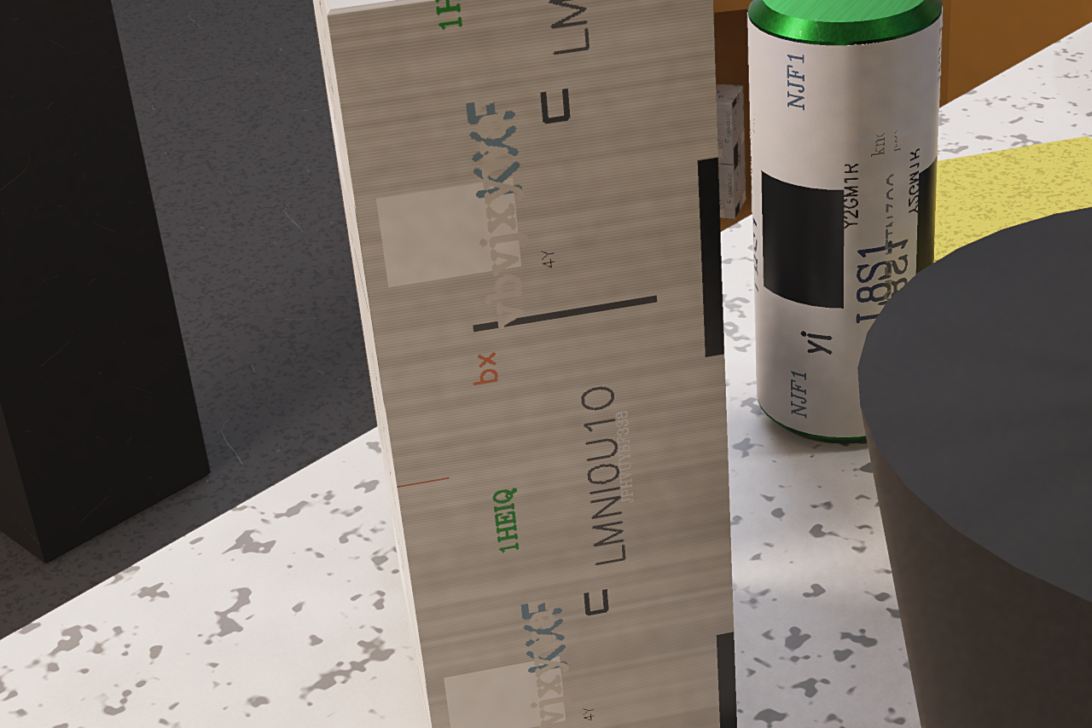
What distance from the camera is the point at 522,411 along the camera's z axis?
1.216ft

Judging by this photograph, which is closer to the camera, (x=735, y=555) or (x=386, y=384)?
(x=386, y=384)

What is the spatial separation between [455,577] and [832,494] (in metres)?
0.170

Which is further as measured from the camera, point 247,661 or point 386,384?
point 247,661

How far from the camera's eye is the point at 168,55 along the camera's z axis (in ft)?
10.131

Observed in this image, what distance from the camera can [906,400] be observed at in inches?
12.48

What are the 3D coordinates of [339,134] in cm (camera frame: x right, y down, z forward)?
(-4.2, -4.7, 36.6)

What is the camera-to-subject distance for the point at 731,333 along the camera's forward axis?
0.608 meters

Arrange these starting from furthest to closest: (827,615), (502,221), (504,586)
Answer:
(827,615) → (504,586) → (502,221)

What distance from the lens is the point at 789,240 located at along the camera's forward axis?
0.514 meters

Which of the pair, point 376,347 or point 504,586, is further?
point 504,586

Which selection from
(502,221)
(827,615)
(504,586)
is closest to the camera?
(502,221)

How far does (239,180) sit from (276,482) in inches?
31.63

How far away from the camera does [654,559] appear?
396 millimetres

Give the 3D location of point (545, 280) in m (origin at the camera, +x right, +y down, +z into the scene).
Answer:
(0.000, -0.016, 0.356)

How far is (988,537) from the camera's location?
0.281 meters

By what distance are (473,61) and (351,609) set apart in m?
0.209

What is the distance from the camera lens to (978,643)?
0.296 metres

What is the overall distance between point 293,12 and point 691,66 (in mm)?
2983

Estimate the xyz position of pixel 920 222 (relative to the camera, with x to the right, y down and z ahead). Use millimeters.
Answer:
(106, -40, 512)

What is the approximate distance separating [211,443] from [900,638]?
5.304ft

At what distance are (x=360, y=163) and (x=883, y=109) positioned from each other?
0.650ft

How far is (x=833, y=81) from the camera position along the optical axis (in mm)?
482
